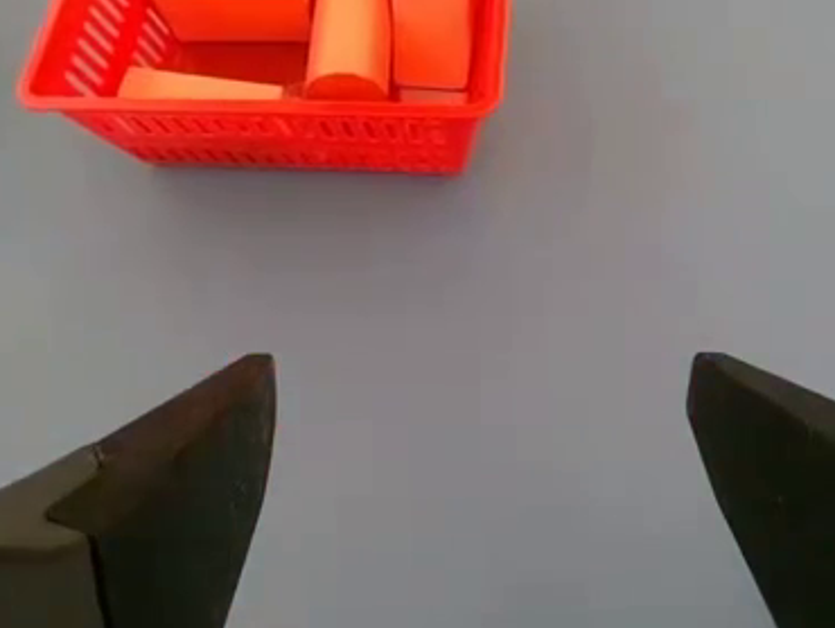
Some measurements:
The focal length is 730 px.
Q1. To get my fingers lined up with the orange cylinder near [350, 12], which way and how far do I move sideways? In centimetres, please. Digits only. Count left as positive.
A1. 3.1

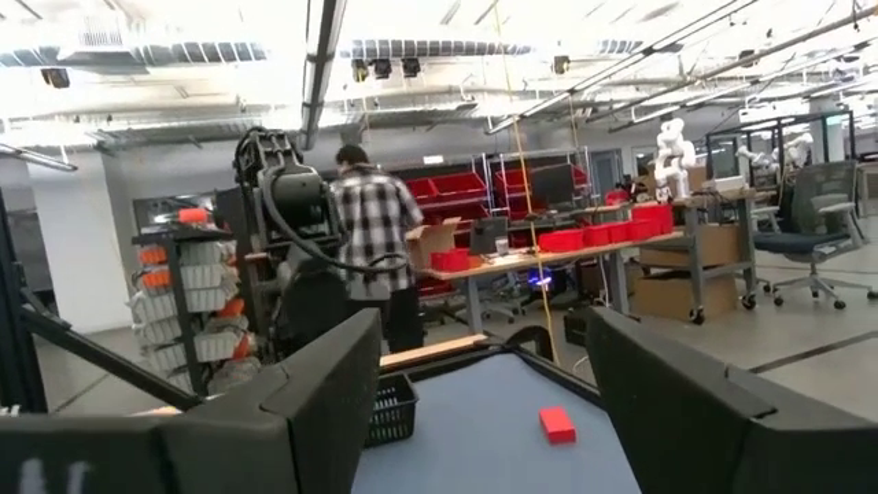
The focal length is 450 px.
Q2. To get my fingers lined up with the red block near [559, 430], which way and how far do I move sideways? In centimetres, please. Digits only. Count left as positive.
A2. -12.1

